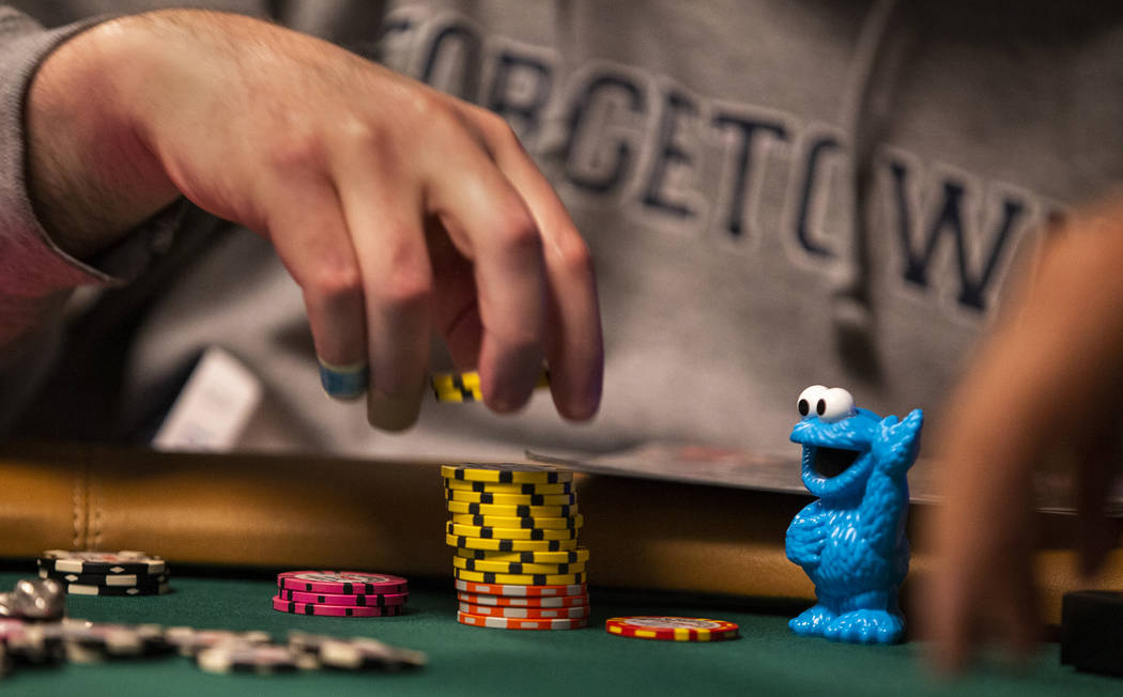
Q1. Of the spot at pixel <112, 247> and the pink poker chip at <334, 609>, which lies nearer to the camera?
A1. the pink poker chip at <334, 609>

Q2. Tell me how far into the scene the orange poker chip at <521, 589> sits, measured from the camera. In m, please.
A2. approximately 0.513m

Q3. If I'm looking through this camera, how far away is the yellow poker chip at <528, 556>? In m, please.
A3. approximately 0.528m

Q4. Distance of the spot at pixel <419, 564> relative to the blue toy figure at <854, 515>? In m, please.
A4. approximately 0.152m

Q5. How far is the blue toy figure at <854, 515> from me, looking through this camera? In m, please.
A5. approximately 0.523m

Q6. For this image, is the spot at pixel <419, 564> less than 1.3m away from the camera? Answer yes or no.
A6. yes

